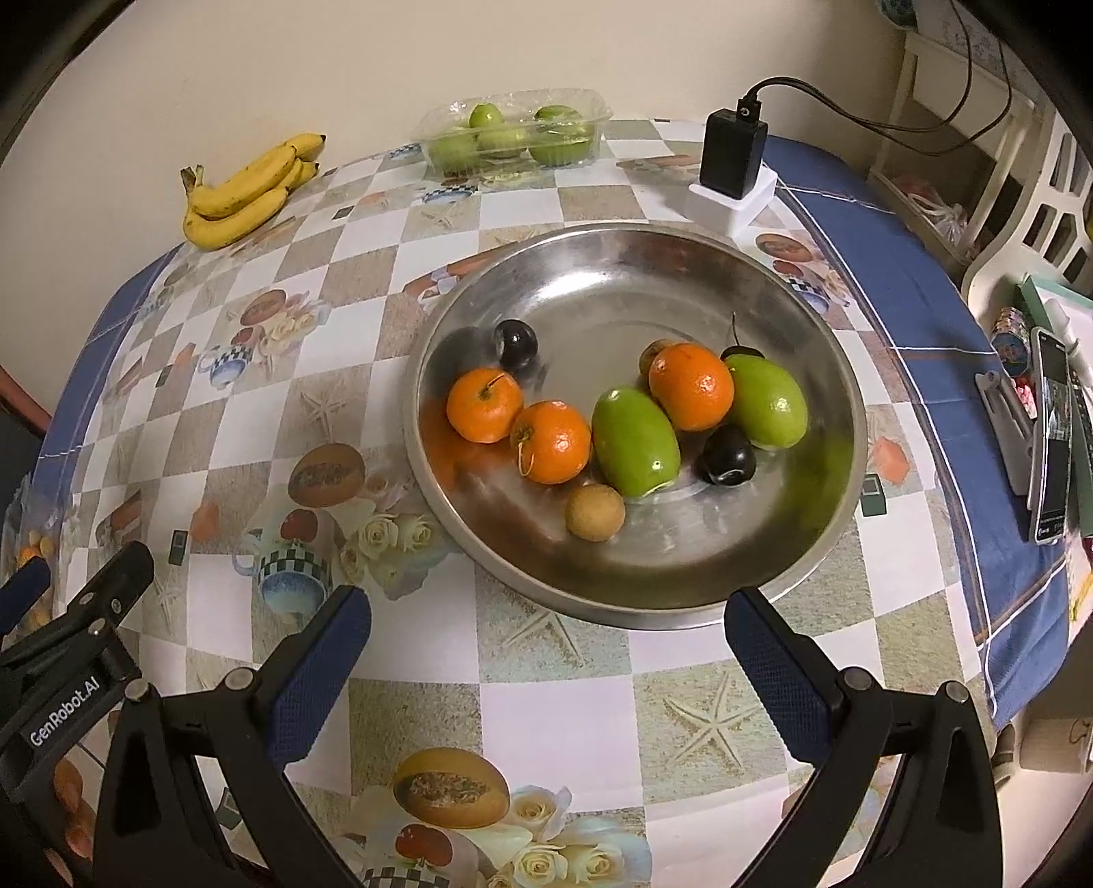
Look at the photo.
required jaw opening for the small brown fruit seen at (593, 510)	2.5 cm.
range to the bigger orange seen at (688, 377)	16.8 cm.
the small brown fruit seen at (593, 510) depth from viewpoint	17.5 cm.
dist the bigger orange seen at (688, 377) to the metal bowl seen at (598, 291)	11.3 cm.
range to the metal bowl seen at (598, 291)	24.8 cm.
